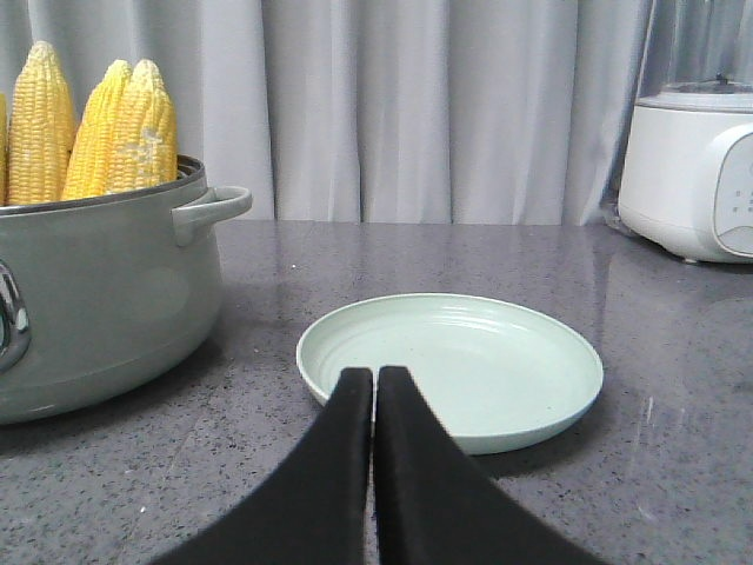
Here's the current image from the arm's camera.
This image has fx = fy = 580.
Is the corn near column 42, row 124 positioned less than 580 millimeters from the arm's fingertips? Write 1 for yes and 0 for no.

1

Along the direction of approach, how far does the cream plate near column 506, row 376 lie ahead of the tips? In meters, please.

0.242

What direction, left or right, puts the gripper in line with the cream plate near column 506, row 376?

right

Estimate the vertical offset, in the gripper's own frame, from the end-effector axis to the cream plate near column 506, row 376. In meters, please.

down 0.141

